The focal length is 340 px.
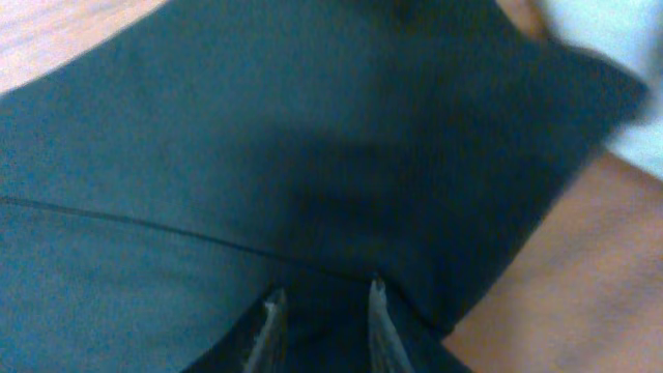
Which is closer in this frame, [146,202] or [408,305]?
[408,305]

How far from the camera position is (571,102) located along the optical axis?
0.10 metres

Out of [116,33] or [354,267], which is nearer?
[354,267]

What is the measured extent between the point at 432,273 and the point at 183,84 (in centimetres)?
10.6

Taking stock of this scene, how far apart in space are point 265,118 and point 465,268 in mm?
78

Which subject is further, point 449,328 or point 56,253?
point 56,253

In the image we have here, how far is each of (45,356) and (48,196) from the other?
2.13 inches

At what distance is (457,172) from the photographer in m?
0.10

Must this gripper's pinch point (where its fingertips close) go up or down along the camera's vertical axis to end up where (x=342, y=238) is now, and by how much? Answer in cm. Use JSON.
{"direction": "up", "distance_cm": 1.9}

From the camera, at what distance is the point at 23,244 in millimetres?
118

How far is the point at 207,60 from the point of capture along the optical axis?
0.12 metres

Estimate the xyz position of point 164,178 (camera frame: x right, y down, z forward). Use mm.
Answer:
(-57, -2, 116)

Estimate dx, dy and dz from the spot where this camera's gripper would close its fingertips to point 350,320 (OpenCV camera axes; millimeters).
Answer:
(7, 4, 2)

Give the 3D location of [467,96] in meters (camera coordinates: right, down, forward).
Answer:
(0.043, -0.027, 0.104)

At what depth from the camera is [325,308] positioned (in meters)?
0.10

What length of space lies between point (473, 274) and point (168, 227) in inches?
3.81

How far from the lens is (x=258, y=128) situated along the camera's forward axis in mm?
113

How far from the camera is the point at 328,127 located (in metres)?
0.11

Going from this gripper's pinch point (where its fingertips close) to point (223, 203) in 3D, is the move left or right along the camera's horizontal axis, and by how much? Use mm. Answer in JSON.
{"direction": "left", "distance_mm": 34}

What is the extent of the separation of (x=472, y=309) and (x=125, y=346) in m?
0.11

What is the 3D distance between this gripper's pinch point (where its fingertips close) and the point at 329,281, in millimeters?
8

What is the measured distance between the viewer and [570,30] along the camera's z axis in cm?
9.8

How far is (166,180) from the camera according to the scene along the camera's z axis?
0.12 metres

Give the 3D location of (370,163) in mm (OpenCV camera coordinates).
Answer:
(13, -7, 105)

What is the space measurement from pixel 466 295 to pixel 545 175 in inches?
1.61
